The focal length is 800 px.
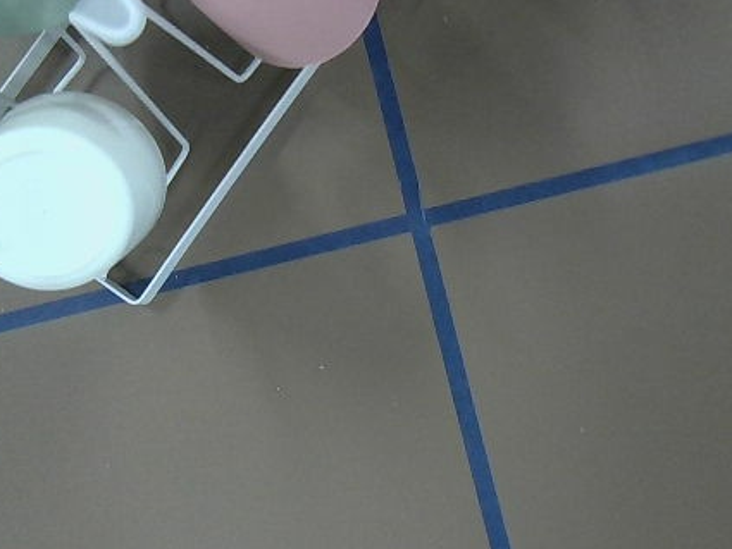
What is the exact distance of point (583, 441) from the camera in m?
0.41

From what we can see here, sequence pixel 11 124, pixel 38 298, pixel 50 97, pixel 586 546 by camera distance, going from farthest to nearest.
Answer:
pixel 38 298 > pixel 586 546 > pixel 50 97 > pixel 11 124

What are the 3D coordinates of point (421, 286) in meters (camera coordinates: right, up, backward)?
(0.029, -0.006, -0.416)

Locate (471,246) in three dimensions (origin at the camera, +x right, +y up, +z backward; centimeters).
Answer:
(5.4, 1.4, -41.5)

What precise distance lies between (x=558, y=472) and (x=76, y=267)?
0.848 feet

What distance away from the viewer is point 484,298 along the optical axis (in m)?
0.41

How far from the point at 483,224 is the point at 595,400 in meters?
0.11

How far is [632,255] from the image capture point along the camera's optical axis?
0.41 metres

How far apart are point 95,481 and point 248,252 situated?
14.8 centimetres

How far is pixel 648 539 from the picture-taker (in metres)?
0.40

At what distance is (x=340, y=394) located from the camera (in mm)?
417

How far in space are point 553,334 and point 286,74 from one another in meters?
0.20

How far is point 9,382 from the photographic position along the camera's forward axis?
0.43 m

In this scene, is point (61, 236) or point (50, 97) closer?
point (61, 236)

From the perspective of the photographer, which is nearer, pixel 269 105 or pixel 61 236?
pixel 61 236

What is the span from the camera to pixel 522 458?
408mm

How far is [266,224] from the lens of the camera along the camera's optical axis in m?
0.42

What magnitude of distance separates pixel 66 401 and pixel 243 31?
0.735ft

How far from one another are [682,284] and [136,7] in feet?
0.95

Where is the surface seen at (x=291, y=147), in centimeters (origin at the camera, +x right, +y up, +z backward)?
(-3.9, 6.7, -42.4)

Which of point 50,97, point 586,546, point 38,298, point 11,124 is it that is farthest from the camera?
point 38,298

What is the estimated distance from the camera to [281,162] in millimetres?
425

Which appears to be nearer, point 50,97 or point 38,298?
point 50,97
